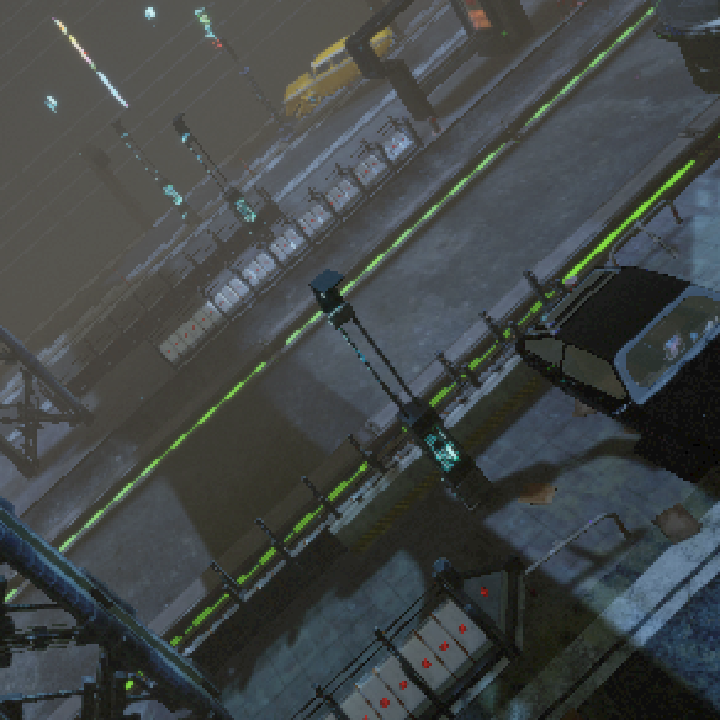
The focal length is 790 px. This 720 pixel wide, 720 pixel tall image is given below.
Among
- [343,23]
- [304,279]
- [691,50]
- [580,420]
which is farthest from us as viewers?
[343,23]

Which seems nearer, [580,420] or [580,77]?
[580,420]

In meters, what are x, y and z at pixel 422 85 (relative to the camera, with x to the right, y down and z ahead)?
(1.97, -9.47, 27.59)

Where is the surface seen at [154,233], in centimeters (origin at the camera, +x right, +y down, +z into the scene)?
(-975, -601, 3580)

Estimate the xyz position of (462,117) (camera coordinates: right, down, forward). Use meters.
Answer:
(3.11, -7.91, 26.36)

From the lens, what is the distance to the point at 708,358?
1180 cm

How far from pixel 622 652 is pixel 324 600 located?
523 cm

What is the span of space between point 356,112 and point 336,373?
48.0 ft

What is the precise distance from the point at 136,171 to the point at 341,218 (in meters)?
14.8

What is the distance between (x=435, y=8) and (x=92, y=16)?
15.2 meters

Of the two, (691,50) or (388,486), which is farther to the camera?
(691,50)

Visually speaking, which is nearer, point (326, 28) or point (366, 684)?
point (366, 684)

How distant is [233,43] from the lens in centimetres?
3610

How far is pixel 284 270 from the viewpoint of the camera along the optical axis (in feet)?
82.1

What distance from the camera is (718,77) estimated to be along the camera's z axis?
64.4ft

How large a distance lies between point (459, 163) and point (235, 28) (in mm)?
17243

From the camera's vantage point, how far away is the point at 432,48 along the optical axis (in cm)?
3234

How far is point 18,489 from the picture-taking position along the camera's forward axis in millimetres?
24608

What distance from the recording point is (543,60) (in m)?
26.9

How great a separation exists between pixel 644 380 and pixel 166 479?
46.8 ft

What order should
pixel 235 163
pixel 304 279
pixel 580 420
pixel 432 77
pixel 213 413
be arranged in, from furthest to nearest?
pixel 235 163, pixel 432 77, pixel 304 279, pixel 213 413, pixel 580 420

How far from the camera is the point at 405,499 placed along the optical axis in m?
15.1

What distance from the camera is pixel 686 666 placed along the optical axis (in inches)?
435
